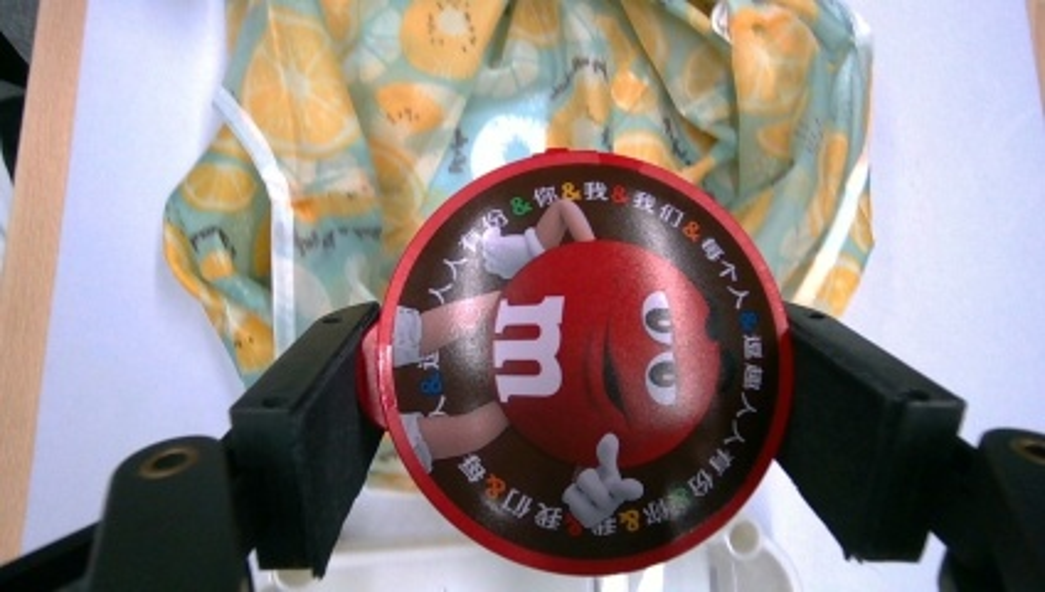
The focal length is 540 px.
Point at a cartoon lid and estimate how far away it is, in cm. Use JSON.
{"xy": [585, 351], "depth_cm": 8.1}
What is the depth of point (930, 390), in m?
0.065
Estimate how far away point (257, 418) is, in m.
0.063
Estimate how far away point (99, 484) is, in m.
0.200
